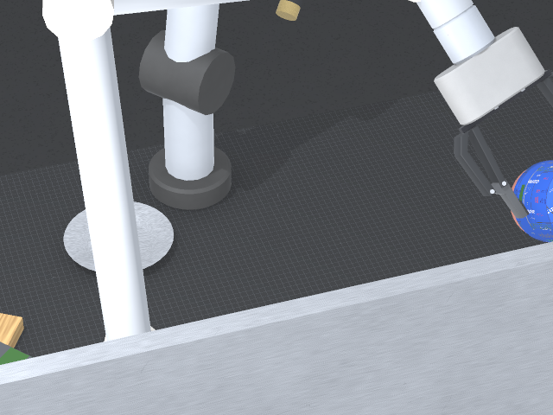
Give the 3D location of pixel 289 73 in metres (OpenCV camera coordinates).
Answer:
(0.029, -0.284, 3.458)

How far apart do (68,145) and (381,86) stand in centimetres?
67.3

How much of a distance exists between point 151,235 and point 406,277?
0.85 m

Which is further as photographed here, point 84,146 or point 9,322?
point 9,322

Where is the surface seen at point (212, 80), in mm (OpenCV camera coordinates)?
(-81, -160, 2052)

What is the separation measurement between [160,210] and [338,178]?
25.0cm

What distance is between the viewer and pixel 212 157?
85.36 inches

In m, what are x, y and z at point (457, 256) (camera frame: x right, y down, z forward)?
(0.234, 0.063, 2.105)

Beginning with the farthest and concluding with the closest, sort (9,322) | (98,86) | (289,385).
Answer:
(9,322) > (98,86) > (289,385)

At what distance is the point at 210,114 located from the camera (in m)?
2.11

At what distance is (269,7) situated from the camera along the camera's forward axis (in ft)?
11.97

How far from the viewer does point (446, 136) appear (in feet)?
7.53

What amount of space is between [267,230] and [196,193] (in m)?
0.11

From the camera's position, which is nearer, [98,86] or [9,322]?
[98,86]

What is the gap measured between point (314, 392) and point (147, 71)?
0.82 m

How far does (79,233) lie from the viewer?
83.18 inches

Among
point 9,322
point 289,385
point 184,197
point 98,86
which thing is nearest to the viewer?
point 289,385

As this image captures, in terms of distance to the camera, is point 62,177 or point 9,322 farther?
point 62,177

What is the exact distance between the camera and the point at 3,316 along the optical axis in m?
1.98

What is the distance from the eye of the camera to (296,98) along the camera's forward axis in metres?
3.39

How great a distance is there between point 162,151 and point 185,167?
73mm

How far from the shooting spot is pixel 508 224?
215.4 centimetres

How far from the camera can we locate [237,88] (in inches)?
134.49
